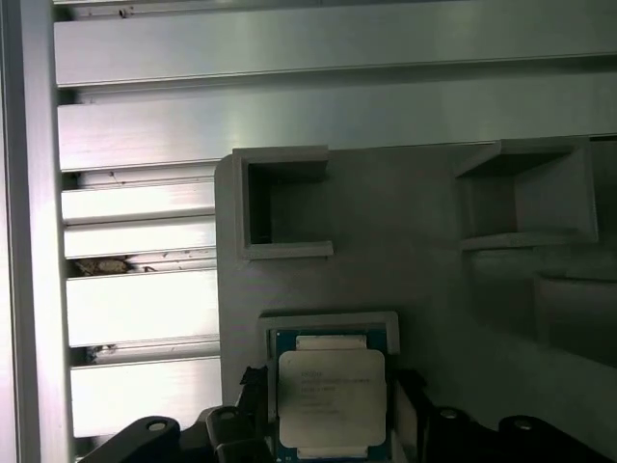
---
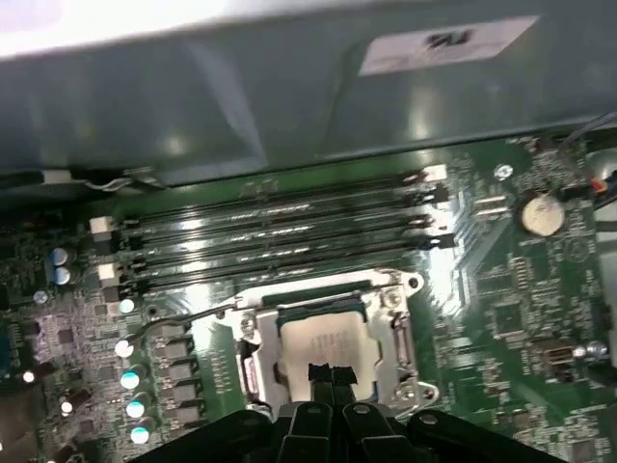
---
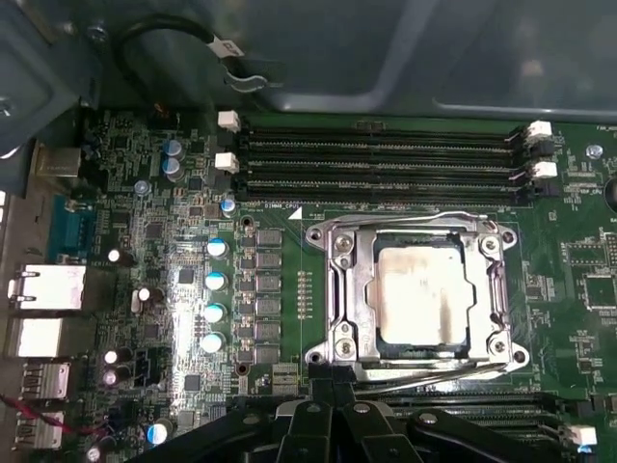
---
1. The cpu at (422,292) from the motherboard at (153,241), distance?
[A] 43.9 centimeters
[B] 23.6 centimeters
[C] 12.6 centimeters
[C]
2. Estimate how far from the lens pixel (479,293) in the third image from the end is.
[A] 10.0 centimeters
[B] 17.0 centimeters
[B]
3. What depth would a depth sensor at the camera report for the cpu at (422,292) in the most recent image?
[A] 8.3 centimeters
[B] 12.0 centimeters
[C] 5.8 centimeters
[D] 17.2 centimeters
[D]
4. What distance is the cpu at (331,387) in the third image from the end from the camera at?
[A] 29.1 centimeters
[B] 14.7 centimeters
[B]
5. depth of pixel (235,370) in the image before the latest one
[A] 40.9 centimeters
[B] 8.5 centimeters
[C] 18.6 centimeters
[C]
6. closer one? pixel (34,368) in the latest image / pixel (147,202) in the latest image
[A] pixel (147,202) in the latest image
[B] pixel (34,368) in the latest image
[B]
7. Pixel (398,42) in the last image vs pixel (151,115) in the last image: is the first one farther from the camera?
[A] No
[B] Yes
[A]
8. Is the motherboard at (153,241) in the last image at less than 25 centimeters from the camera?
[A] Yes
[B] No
[A]
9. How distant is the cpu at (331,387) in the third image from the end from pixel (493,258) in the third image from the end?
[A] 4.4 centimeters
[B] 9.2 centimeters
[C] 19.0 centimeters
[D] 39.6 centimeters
[B]
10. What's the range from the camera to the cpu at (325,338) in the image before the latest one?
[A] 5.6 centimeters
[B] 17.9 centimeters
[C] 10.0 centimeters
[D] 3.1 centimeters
[B]
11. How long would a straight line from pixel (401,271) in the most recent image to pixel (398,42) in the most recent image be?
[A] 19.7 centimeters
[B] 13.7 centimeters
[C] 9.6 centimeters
[C]
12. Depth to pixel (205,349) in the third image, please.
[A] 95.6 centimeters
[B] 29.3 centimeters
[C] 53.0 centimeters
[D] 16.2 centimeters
[D]
